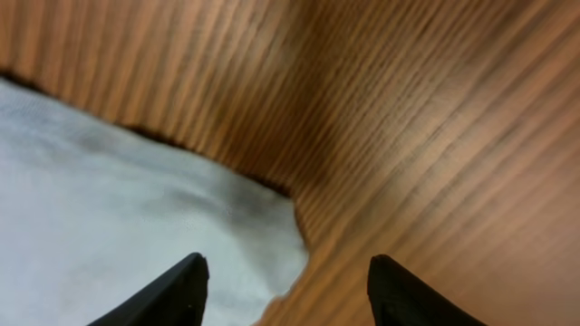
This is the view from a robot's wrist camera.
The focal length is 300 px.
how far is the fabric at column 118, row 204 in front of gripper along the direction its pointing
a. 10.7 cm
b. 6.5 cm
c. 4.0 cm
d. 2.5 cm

c

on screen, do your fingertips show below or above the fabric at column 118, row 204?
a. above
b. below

b

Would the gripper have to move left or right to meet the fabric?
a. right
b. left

b

